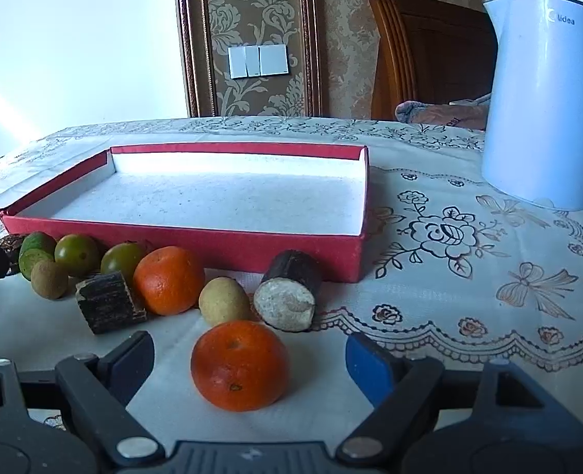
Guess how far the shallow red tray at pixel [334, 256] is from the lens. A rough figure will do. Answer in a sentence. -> In camera coordinates, the shallow red tray at pixel [334, 256] has a depth of 23 centimeters.
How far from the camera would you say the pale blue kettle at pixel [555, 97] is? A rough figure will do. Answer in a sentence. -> The pale blue kettle at pixel [555, 97] is at a depth of 31 centimeters.
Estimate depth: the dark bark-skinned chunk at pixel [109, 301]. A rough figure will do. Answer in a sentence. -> The depth of the dark bark-skinned chunk at pixel [109, 301] is 19 centimeters.
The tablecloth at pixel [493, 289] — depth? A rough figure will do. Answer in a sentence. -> The depth of the tablecloth at pixel [493, 289] is 23 centimeters.
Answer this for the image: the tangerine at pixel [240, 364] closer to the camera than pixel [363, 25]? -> Yes.
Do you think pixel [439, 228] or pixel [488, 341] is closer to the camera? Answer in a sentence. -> Between pixel [439, 228] and pixel [488, 341], the one that comes first in depth is pixel [488, 341].
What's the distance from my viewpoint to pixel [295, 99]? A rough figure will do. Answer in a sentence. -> Judging by eye, pixel [295, 99] is 111 centimeters from the camera.
